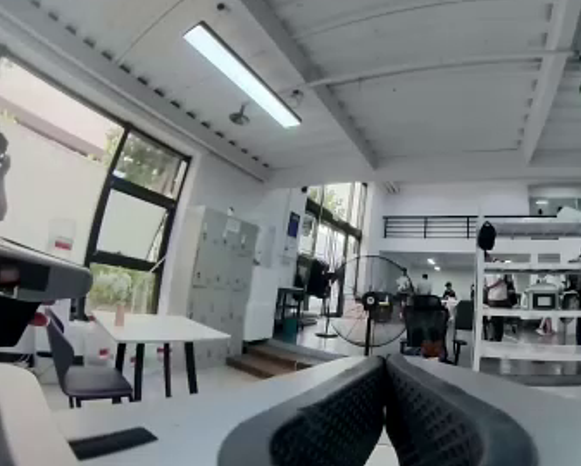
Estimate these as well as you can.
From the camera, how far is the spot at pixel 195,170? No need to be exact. 145 inches
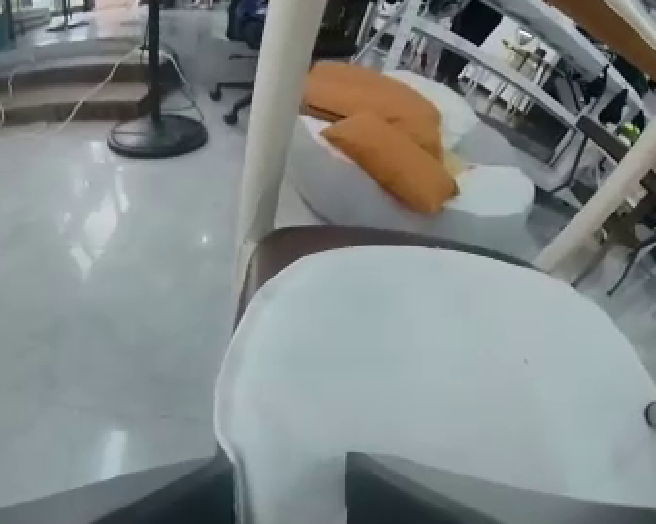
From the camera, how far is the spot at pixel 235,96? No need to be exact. 63 inches
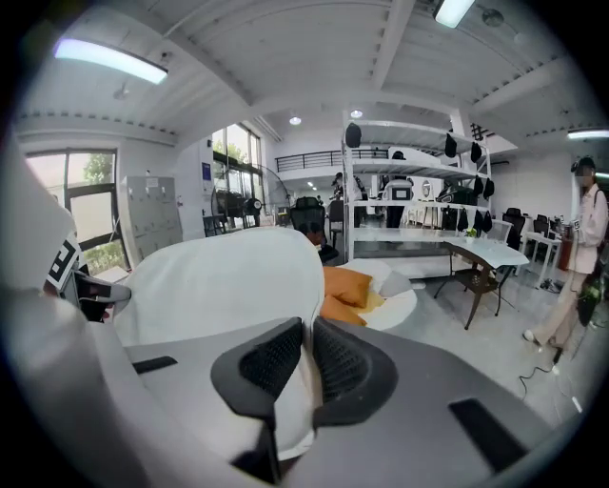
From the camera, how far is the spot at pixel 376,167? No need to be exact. 61 inches
